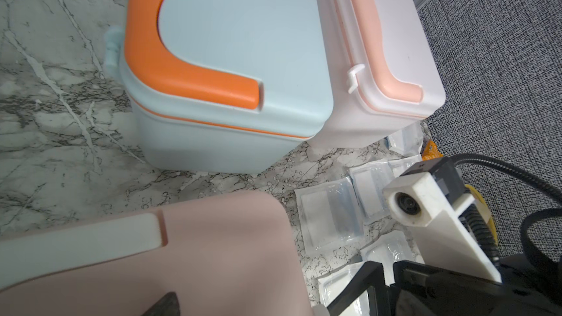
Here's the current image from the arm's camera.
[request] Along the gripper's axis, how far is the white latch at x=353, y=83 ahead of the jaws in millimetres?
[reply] approximately 207mm
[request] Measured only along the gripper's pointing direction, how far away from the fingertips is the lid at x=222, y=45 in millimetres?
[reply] approximately 100mm
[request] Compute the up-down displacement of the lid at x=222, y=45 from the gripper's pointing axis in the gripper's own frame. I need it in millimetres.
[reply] 96mm up
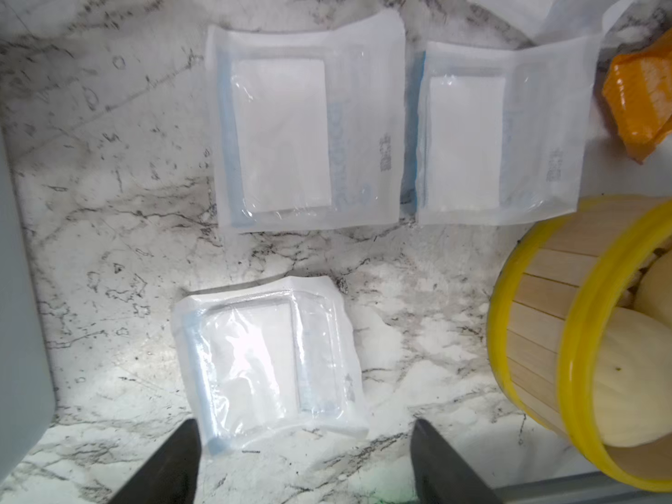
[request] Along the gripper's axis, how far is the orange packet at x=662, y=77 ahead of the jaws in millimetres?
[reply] approximately 162mm
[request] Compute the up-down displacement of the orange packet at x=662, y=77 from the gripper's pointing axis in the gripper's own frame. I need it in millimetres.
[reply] 101mm up
